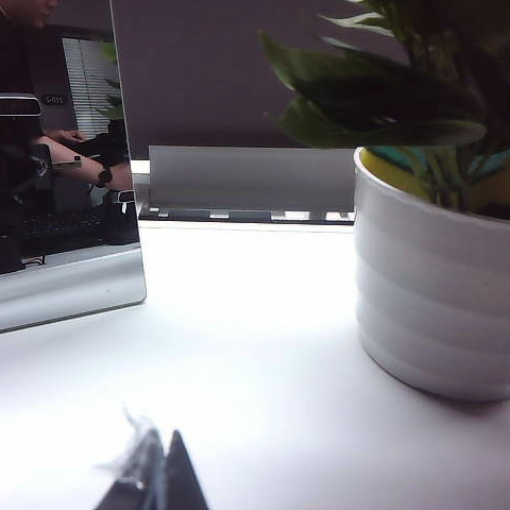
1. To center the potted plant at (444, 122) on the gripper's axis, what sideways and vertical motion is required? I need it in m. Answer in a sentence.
The alignment correction needed for the potted plant at (444, 122) in the tool frame is 0.098 m to the right and 0.034 m up.
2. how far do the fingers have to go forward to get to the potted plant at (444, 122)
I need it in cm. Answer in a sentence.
Along the tool axis, the potted plant at (444, 122) sits beyond the tool tip by 12.3 cm.
